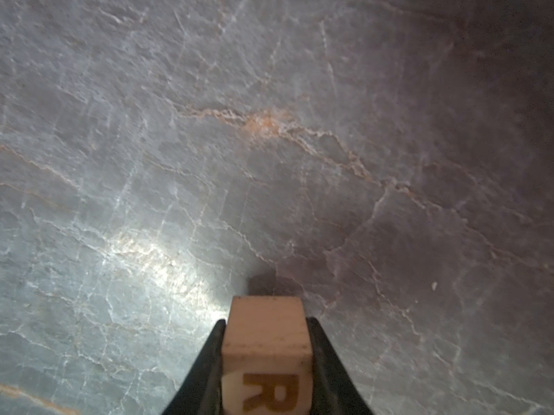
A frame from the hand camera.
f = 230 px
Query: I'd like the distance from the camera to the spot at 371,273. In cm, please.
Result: 11.5 cm
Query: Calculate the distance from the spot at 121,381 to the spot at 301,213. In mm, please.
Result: 121 mm
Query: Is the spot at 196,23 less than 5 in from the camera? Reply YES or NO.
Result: YES
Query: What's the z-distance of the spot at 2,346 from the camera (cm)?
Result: 10.7 cm
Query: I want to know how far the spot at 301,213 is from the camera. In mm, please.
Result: 108 mm
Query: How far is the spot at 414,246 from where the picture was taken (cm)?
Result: 11.4 cm
